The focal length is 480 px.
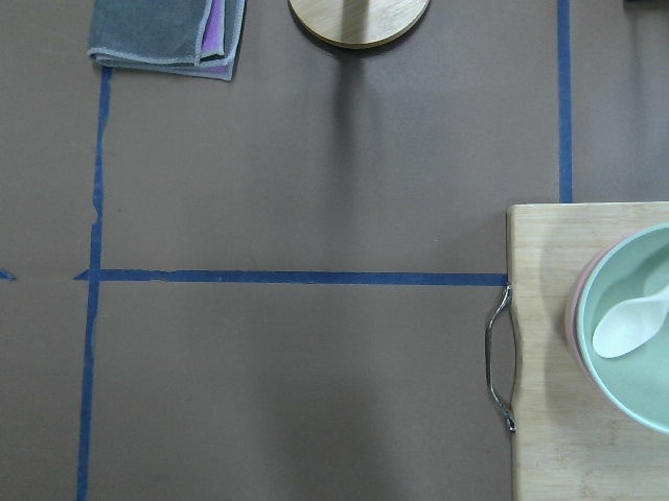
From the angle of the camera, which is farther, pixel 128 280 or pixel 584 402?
pixel 128 280

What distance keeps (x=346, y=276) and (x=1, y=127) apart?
346 millimetres

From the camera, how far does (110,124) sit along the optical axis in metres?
0.435

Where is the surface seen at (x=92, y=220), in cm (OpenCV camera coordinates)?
(-21.6, -2.5, 43.0)

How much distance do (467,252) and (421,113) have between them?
124 mm

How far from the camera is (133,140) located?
1.417 ft

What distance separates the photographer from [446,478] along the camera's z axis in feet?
1.276

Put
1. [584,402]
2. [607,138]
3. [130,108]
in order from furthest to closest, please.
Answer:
1. [130,108]
2. [607,138]
3. [584,402]

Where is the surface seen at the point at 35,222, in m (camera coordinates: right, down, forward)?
(-0.271, -0.024, 0.434)

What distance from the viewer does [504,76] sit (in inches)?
16.10

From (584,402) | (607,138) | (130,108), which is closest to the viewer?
(584,402)

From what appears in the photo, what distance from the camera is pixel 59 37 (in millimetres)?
445

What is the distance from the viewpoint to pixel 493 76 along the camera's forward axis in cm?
41.0

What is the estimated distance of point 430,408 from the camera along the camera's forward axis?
0.394 m

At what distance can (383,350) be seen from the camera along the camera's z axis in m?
0.401

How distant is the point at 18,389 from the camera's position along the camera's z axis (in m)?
0.424

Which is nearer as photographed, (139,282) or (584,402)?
(584,402)

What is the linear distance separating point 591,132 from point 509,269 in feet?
0.442

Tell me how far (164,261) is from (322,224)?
14.2 centimetres

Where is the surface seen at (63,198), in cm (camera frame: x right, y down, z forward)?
(-24.5, -4.5, 43.3)

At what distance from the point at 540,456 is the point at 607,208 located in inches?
7.88

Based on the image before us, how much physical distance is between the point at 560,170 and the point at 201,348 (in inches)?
13.24
